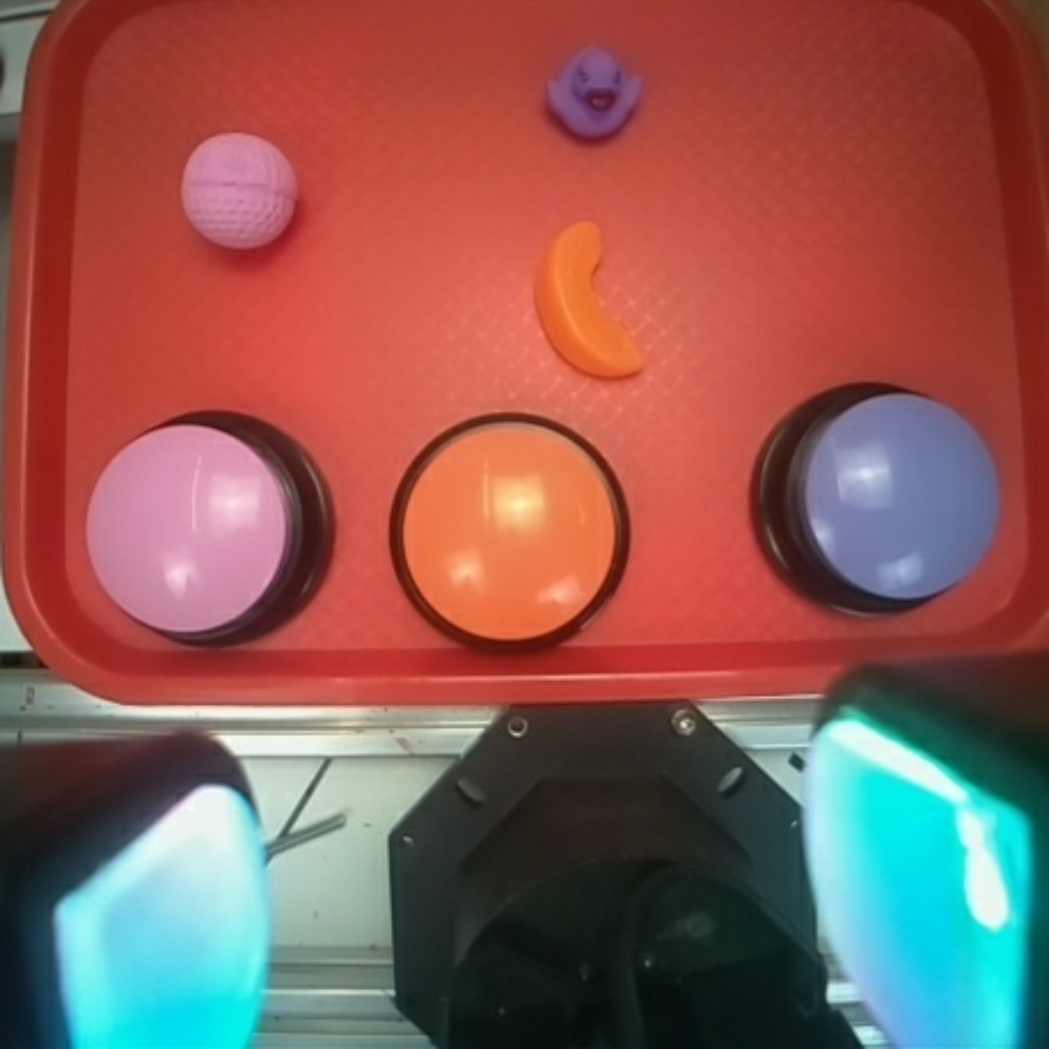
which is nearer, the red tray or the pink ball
The pink ball
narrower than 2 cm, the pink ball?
No
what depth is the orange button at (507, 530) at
Approx. 24.8 cm
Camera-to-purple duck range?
Approx. 27.5 cm
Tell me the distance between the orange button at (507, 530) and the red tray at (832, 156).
Approx. 20.3 cm
